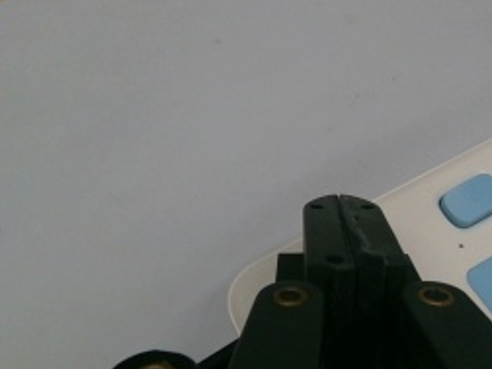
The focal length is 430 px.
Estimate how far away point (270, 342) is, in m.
0.062
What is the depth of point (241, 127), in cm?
17.5
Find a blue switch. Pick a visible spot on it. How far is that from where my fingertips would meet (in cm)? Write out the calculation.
Where the fingertips would meet: at (346, 236), depth ≈ 11.2 cm
Blue switch: at (473, 200), depth ≈ 11.8 cm
Ahead = object depth - fingertip depth = 11.8 - 11.2 = 0.6 cm
Right of the fingertips ≈ 3.6 cm
Down from the fingertips ≈ -1.0 cm
Total distance = √(ahead² + right² + down²) = √(0.6² + 3.6² + (-1.0)²) = 3.8 cm
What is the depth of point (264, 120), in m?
0.176
